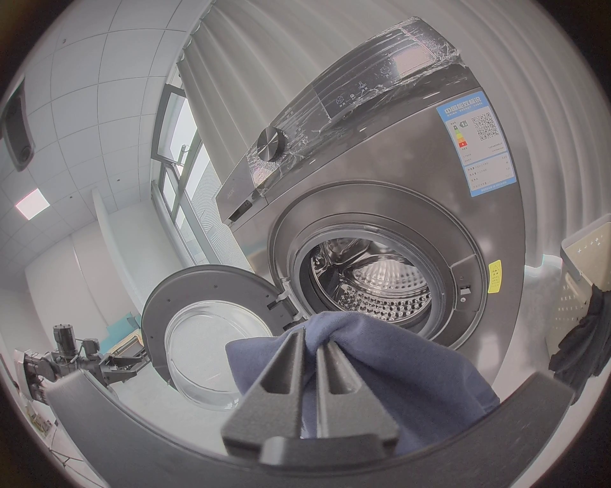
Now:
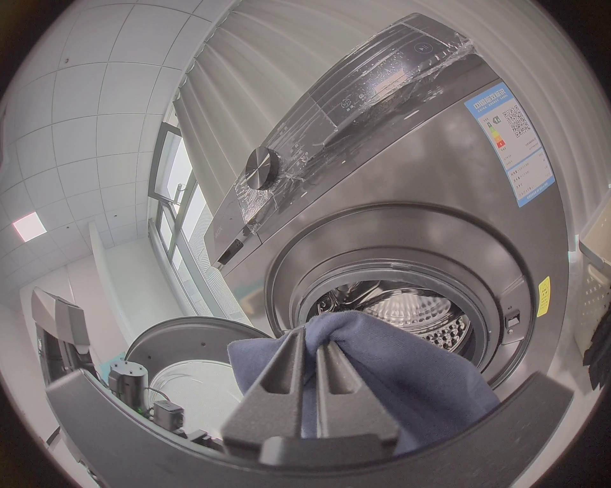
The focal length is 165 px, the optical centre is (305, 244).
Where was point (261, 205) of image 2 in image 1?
[269, 173]
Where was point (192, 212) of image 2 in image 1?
[196, 172]
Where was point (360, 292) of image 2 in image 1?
[351, 254]
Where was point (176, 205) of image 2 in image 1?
[179, 166]
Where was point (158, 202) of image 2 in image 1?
[160, 164]
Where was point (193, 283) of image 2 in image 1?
[196, 243]
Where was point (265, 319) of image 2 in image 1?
[267, 269]
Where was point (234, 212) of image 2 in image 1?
[245, 177]
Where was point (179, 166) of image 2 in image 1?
[182, 126]
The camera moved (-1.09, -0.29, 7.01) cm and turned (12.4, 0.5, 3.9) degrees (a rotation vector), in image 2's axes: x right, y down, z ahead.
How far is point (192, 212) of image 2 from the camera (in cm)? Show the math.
Same point in image 1: (196, 172)
Lens distortion: too large to triangulate
Depth by eye ≈ 203.7 cm
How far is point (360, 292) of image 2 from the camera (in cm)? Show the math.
Same point in image 1: (351, 254)
Lens distortion: small
Without the rotation = (351, 254) rotated by (-12.4, -0.5, -3.9) degrees = (353, 288)
Shift in x = 353 − 360 = -7 px, too small to triangulate
Depth by eye ≈ 55.1 cm
